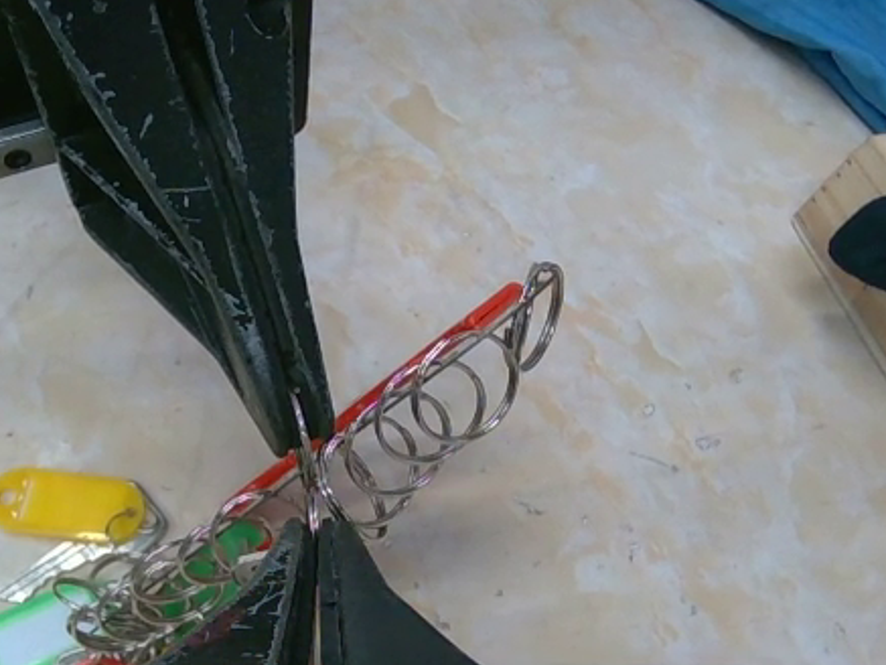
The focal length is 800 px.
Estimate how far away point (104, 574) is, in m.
0.242
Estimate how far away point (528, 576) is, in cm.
26.5
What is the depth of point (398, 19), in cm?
38.6
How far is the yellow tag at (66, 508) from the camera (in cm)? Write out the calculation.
True span ≈ 2.0 cm
Edges: (63, 538), (70, 474)
Span in the image = √((70 − 63)² + (538 − 474)²) = 64 px
Depth = focal length × true span ÷ span in the image = 800 × 2.0 ÷ 64 = 25.0 cm
